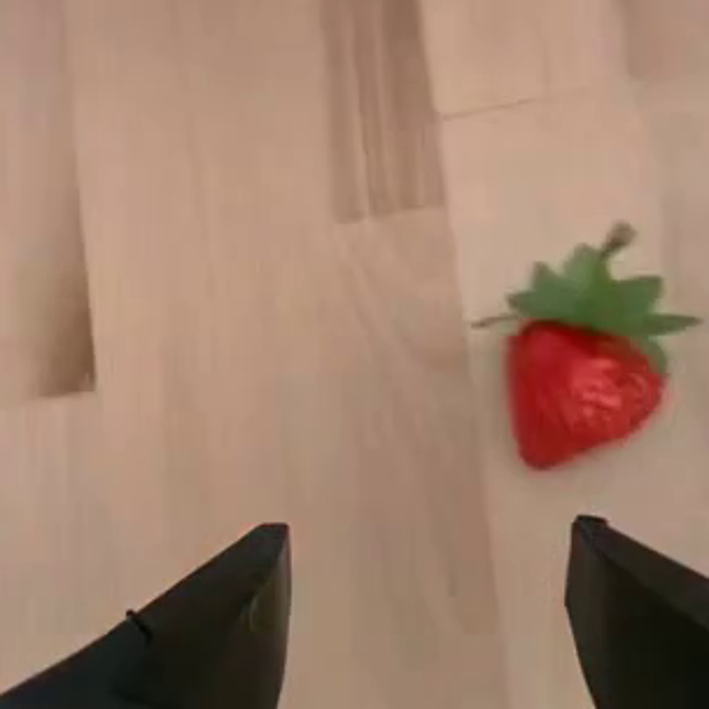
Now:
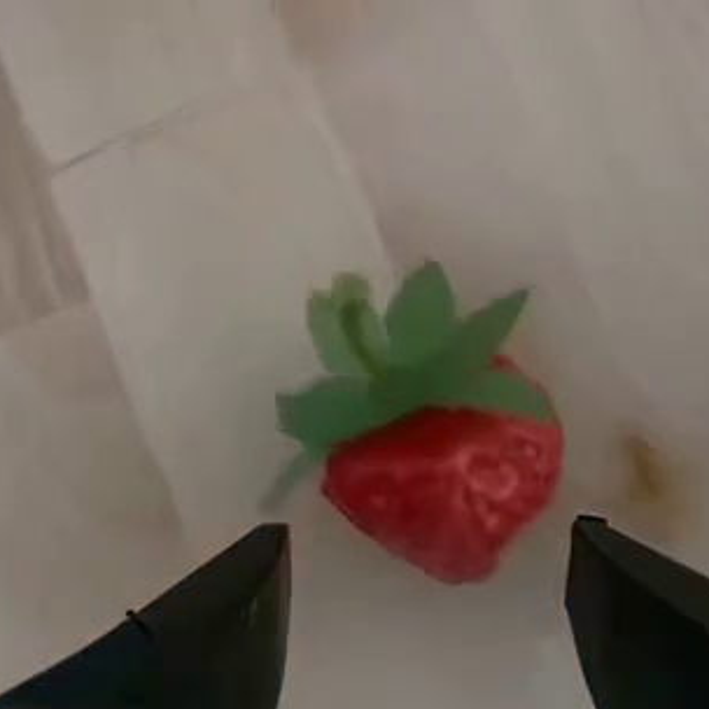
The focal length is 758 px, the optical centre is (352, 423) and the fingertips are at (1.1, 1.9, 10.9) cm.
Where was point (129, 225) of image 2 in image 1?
[485, 162]
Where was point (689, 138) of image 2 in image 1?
out of view
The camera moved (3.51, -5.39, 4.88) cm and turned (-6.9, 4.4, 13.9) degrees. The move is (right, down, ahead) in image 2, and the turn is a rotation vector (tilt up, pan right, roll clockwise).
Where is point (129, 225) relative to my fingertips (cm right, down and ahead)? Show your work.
In image 1: (485, 162)
Lens distortion: small
Corrected for the turn = (485, 162) rotated by (6.9, -4.4, -13.9) degrees = (351, 39)
Shift in x = 351 - 129 = 222 px
Pixels from centre = 351 - 352 = -1 px
Depth = (focal length × move right - pixels from centre × move ahead) / shift = (758 × 3.51 - (-1) × 4.88) / 222 = (2660.58 - (-4.88)) / 222 = 2665.46 / 222 = 12.0 cm
Right of the camera = (x - centre x) × depth / focal length = (129 - 352) × 12.0 / 758 = -3.5 cm
Down from the camera = (y - centre y) × depth / focal length = (225 - 423) × 12.0 / 758 = -3.1 cm
From the fingertips = (right, down, depth) - fingertips = (-3.5, -3.1, 12.0) - (1.1, 1.9, 10.9) = (-4.6, -5.0, 1.1) cm
Between the fingers? no
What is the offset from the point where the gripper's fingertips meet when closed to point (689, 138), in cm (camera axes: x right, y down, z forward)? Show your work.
In image 1: out of view, so can't triangulate
Estimated depth ≈ 10.7 cm
Right of the camera = (x - centre x) × depth / focal length = (689 - 352) × 10.7 / 758 = 4.8 cm
Down from the camera = (y - centre y) × depth / focal length = (138 - 423) × 10.7 / 758 = -4.0 cm
From the fingertips = (right, down, depth) - fingertips = (4.8, -4.0, 10.7) - (1.1, 1.9, 10.9) = (3.7, -5.9, -0.2) cm
Between the fingers? no
